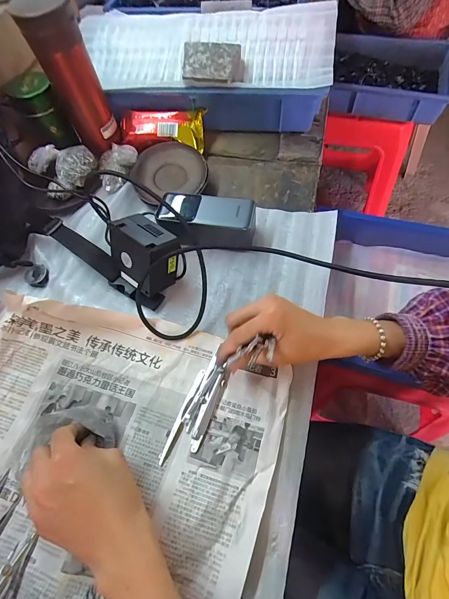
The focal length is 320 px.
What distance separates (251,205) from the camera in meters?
0.410

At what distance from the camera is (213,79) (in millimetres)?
470

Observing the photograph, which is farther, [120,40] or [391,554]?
[120,40]

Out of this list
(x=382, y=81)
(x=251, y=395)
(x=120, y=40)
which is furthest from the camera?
(x=382, y=81)

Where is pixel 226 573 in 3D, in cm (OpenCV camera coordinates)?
(0.2, 22.4, 25.9)

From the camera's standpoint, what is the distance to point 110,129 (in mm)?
506

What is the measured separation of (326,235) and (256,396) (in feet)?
0.763

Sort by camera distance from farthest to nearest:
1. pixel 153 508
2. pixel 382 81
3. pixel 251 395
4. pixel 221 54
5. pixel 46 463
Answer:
pixel 382 81
pixel 221 54
pixel 251 395
pixel 153 508
pixel 46 463

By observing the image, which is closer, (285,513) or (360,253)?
(285,513)

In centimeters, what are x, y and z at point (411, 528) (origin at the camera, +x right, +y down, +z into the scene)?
(19.9, 24.3, 33.6)

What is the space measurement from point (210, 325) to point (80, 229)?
235 millimetres

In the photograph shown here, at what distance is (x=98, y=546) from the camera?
0.740 feet

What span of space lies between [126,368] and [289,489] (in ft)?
0.687

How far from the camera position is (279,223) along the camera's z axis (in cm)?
45.1

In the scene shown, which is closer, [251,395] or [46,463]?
[46,463]

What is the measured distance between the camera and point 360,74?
32.30 inches

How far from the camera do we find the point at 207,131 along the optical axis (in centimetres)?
53.6

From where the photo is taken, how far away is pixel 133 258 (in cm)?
37.1

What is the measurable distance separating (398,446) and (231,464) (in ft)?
0.814

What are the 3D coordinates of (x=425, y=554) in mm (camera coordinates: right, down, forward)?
(196, 248, 308)

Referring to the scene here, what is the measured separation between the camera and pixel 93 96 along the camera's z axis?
467 millimetres

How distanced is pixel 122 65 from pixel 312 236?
425 millimetres

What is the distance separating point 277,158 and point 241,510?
1.588 ft
